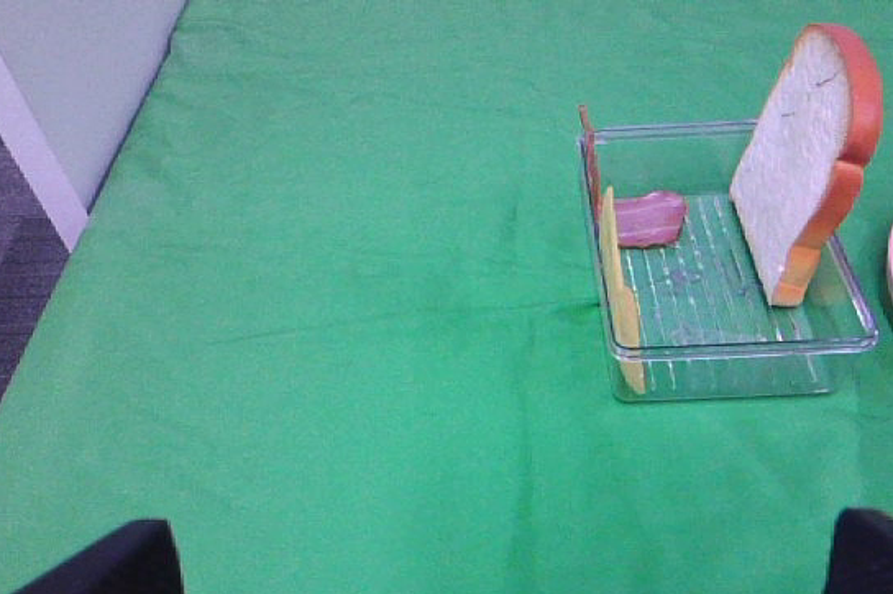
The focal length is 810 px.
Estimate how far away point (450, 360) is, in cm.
46.2
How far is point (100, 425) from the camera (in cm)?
43.9
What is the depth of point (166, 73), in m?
0.658
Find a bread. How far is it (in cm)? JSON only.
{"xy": [798, 173], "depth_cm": 44.6}
